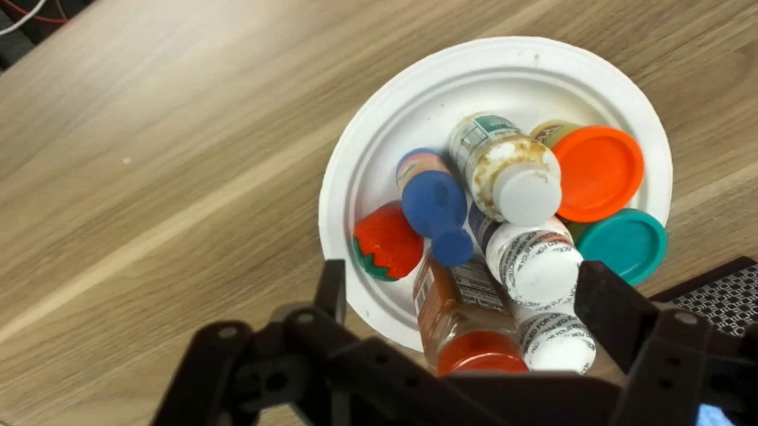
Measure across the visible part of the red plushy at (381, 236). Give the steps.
True size: about 4.2 cm
Edge pixels: (367, 216), (408, 272)
Size in the image = sqrt((408 - 367)^2 + (272 - 216)^2) = 69 px
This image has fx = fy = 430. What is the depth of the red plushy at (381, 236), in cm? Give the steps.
Distance = focal length * true size / size in the image = 430 * 4.2 / 69 = 26.2 cm
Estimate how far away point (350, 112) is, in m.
0.262
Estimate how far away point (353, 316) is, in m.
0.324
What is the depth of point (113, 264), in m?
0.301
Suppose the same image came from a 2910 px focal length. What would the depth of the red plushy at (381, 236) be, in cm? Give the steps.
Distance = focal length * true size / size in the image = 2910 * 4.2 / 69 = 177.1 cm
